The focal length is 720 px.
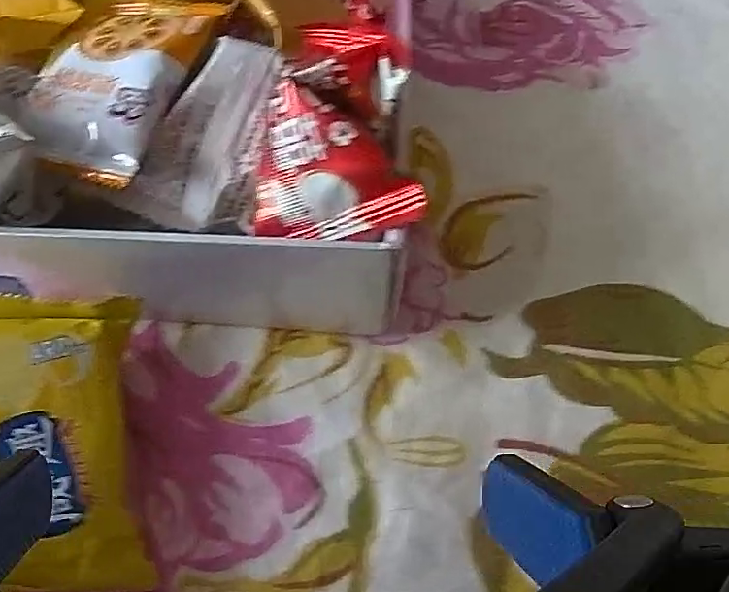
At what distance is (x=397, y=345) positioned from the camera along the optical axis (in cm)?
21.7

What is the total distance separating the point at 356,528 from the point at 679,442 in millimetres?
102

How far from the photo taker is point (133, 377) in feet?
0.679

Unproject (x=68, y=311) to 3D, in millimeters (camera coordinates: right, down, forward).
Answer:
(-81, 4, 187)

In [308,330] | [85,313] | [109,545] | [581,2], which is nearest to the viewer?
[109,545]

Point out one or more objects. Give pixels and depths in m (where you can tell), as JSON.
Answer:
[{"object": "floral cloth", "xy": [612, 360], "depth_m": 0.217}, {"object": "yellow packet", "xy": [34, 439]}]

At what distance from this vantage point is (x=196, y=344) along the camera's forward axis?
0.699ft

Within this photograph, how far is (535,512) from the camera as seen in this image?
11.4 cm

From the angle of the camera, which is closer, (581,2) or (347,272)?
(347,272)

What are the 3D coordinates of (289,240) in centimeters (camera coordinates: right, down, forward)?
(-1.8, -1.4, 17.7)

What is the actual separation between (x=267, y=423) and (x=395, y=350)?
0.044 meters

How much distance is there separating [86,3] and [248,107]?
0.081 meters

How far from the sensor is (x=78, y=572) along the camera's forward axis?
16.3 cm

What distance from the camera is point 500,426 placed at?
20.5 centimetres

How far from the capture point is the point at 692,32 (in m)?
0.303

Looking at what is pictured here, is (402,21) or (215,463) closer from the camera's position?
(215,463)

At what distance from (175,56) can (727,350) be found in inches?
7.89

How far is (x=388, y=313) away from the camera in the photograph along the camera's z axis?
205 mm
